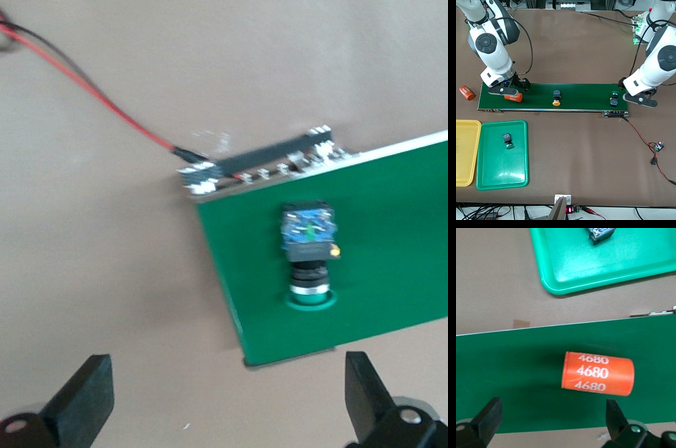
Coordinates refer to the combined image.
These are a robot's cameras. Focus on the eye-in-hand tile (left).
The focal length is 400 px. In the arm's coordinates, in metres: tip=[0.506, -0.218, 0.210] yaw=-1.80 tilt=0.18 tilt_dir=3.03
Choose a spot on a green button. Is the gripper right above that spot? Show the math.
Green button: pixel (310, 254)
Going straight down, the gripper lands at: (238, 241)
Error right in the image ≈ 0.053 m
Error up in the image ≈ -0.007 m
Image right, in the arm's axes = (cos(yaw), sin(yaw)) = (cos(-1.80), sin(-1.80)) = (-0.227, -0.974)
Image up, in the arm's axes = (-sin(yaw), cos(yaw)) = (0.974, -0.227)
Move = error right · image right + error up · image up = 0.053 · (-0.227, -0.974) + (-0.007) · (0.974, -0.227) = (-0.019, -0.050) m
New position = tip + move = (0.506, -0.218) + (-0.019, -0.050) = (0.487, -0.268) m
Length of the move = √((-0.019)² + (-0.050)²) = 0.053 m
Lined up (within 0.02 m)? 0.053 ≥ 0.02, so no
